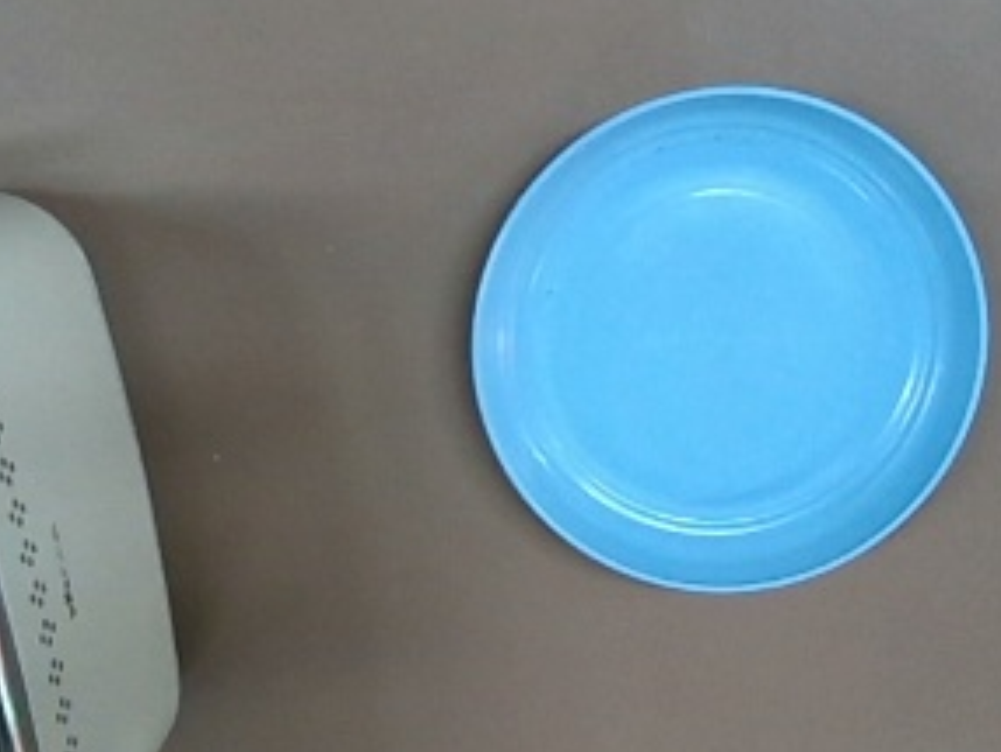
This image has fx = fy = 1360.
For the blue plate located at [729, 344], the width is 20.0 cm.
